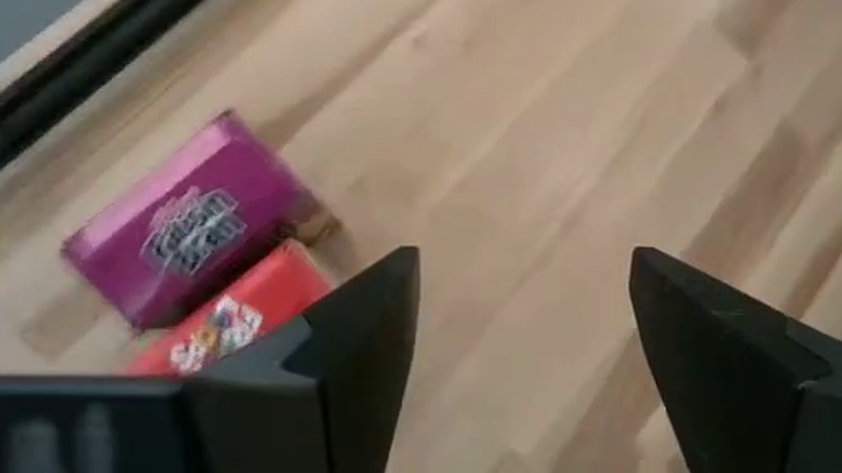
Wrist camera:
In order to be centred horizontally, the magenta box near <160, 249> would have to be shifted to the right.
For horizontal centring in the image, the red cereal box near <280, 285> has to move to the right.
